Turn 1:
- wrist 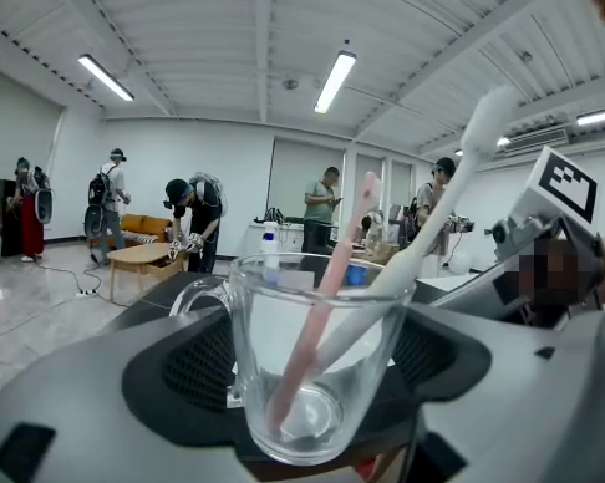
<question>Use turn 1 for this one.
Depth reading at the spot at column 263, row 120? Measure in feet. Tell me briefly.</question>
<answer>It's about 9.9 feet away.</answer>
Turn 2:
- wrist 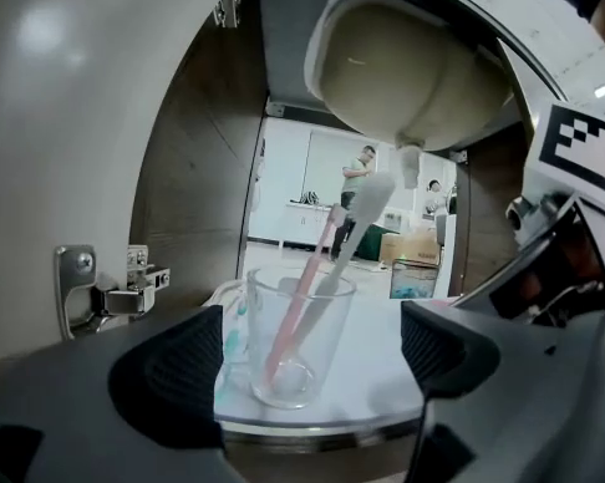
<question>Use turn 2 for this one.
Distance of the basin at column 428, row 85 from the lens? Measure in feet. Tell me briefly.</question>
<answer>0.7 feet.</answer>
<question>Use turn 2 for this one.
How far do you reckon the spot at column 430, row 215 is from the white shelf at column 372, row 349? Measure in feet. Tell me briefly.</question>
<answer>Close to 15.7 feet.</answer>
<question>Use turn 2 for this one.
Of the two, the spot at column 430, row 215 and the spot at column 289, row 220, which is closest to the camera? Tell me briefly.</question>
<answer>The closer one is the spot at column 289, row 220.</answer>
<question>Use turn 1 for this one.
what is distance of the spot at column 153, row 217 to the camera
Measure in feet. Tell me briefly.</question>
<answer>9.6 feet.</answer>
